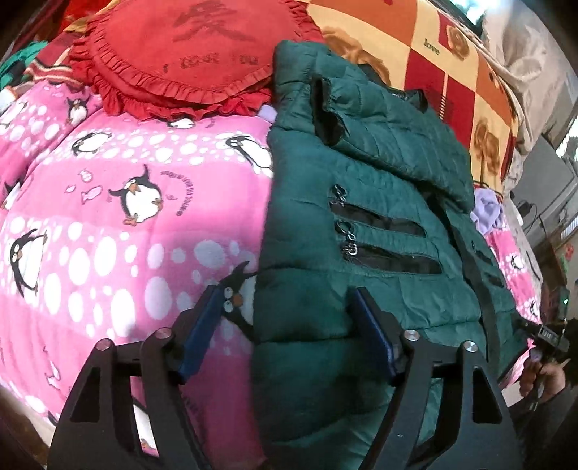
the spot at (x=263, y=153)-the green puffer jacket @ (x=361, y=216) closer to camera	green puffer jacket @ (x=361, y=216)
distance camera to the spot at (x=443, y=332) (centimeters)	12.2
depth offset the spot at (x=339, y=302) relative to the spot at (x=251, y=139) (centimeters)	-11.1
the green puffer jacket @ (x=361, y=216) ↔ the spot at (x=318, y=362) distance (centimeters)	11.7
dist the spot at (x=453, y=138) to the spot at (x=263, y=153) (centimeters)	48.3
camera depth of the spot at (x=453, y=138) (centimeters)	38.3
